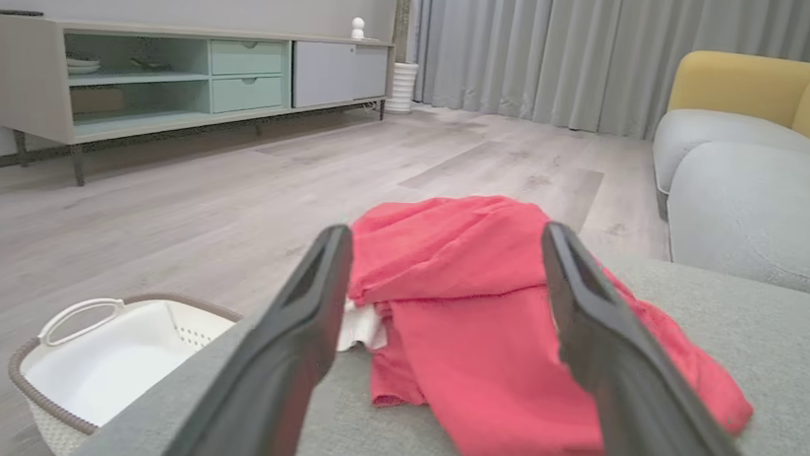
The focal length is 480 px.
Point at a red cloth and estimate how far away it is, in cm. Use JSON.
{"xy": [450, 264], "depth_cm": 28.0}
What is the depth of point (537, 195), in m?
1.923
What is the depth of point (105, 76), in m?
1.583
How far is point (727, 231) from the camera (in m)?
0.799
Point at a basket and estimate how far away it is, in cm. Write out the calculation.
Location: (83, 374)
Edges: (30, 410), (175, 295)
Span in the image = sqrt((175 - 30)^2 + (410 - 295)^2) = 185 px
Actual span ≈ 24.5 cm
Depth = focal length * actual span / span in the image = 480 * 24.5 / 185 = 63.6 cm
